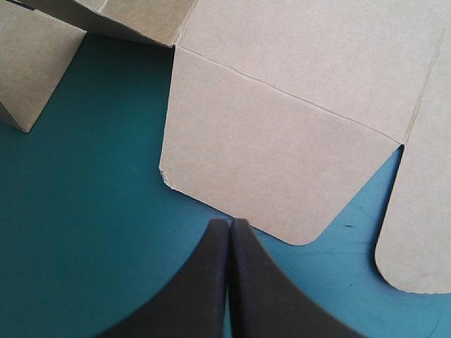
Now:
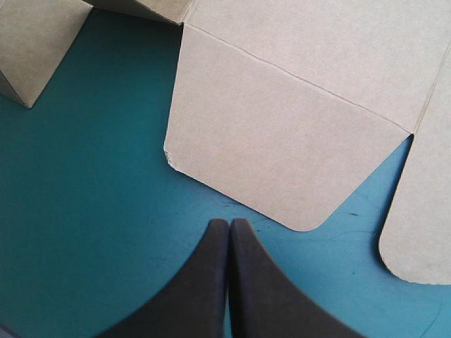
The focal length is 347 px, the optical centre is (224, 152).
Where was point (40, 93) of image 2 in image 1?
[37, 118]
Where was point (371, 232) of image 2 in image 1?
[366, 244]
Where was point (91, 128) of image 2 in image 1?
[88, 150]
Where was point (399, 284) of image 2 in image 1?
[397, 295]
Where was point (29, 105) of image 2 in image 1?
[26, 130]
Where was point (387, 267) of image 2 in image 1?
[384, 278]
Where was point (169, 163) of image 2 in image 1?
[165, 182]
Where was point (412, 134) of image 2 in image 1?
[402, 145]
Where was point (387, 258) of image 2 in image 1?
[383, 268]
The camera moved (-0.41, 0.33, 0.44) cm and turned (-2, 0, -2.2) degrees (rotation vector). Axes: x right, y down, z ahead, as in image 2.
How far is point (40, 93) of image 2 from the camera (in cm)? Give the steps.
In image 1: (37, 118)
Lens distortion: small
Without the rotation = (37, 118) rotated by (2, 0, 2.2) degrees = (38, 99)
Disparity in y = 99 − 93 = 6 px, too small to triangulate
Depth by eye ≈ 28.4 cm
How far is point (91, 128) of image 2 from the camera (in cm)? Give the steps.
In image 1: (88, 150)
Lens distortion: small
Without the rotation = (88, 150) rotated by (2, 0, 2.2) degrees = (88, 133)
Disparity in y = 133 − 128 = 5 px, too small to triangulate
Depth by eye ≈ 27.4 cm
